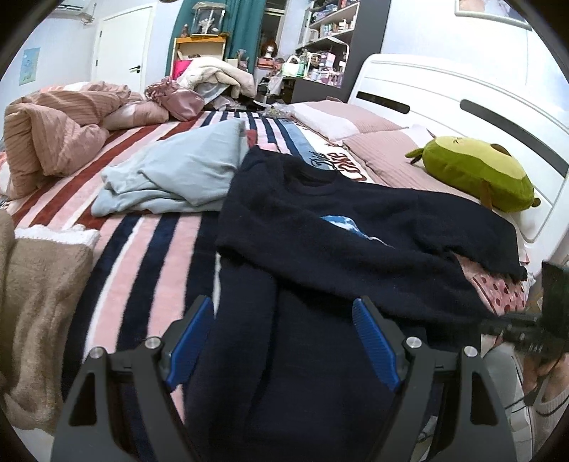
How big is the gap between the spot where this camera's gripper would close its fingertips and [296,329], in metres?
0.07

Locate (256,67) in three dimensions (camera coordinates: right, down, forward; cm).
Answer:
(-36.4, -227.9, 219.2)

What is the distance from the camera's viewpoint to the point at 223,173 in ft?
1.07

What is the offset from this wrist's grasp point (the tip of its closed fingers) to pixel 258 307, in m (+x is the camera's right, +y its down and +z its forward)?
(-0.023, 0.026, 0.058)

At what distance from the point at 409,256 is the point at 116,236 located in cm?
40.3

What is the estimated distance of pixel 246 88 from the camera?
153.3cm

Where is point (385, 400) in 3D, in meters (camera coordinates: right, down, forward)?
(0.095, 0.149, 0.145)

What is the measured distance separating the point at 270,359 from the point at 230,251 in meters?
0.12

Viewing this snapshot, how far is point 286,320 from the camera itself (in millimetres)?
193

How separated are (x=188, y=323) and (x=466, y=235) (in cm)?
45.3

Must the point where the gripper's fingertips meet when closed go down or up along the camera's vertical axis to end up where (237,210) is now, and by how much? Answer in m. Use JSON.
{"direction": "up", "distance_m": 0.071}

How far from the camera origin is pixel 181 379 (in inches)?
2.44

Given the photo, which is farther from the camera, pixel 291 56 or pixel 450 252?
pixel 291 56

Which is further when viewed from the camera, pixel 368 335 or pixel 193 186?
pixel 193 186

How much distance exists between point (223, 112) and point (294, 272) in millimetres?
1235

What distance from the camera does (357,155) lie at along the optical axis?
0.69 meters

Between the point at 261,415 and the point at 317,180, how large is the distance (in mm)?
432

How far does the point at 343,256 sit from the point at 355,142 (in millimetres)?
661

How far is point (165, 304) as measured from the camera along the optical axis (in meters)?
0.20

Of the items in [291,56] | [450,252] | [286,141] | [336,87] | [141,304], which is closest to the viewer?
[141,304]

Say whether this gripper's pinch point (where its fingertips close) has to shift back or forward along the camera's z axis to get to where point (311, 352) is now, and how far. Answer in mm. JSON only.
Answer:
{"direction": "forward", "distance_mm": 44}

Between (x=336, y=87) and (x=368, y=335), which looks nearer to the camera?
(x=368, y=335)

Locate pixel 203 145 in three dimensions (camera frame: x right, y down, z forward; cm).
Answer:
(-13.9, -16.4, 33.2)

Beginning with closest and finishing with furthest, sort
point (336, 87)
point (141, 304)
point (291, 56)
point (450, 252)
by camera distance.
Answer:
1. point (141, 304)
2. point (450, 252)
3. point (336, 87)
4. point (291, 56)

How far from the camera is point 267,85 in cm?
172.0

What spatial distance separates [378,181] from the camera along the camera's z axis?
0.56 metres

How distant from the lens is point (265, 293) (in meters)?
0.20
